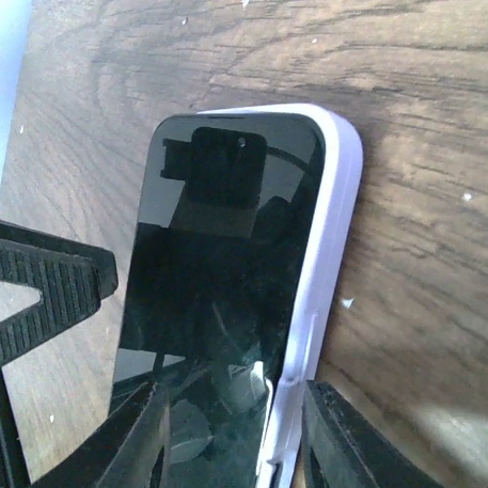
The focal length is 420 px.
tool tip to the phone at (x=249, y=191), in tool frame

3 millimetres right, 41 millimetres up, 34 millimetres forward

